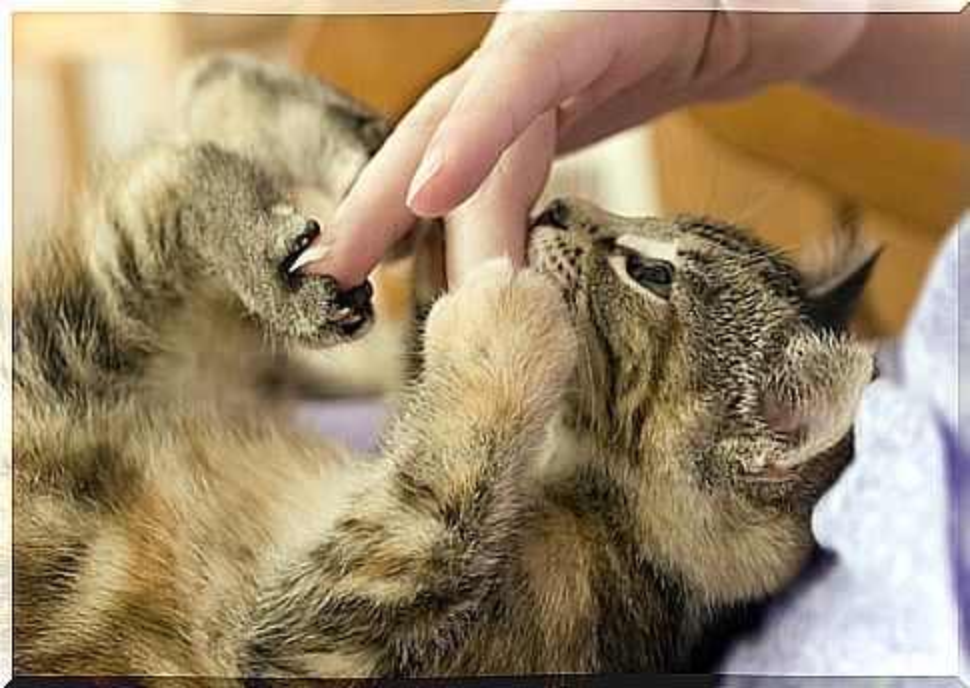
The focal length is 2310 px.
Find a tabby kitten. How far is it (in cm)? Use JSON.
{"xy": [483, 471], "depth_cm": 46.3}
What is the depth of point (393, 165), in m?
0.481
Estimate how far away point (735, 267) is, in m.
0.479
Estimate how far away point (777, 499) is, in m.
0.479
